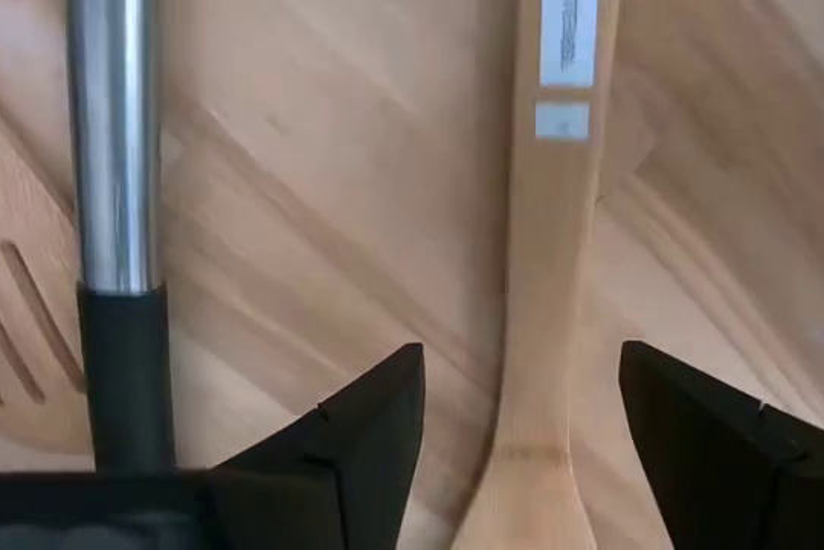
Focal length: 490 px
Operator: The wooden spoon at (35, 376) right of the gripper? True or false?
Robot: false
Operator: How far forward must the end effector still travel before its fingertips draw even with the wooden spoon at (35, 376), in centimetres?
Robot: 2.0
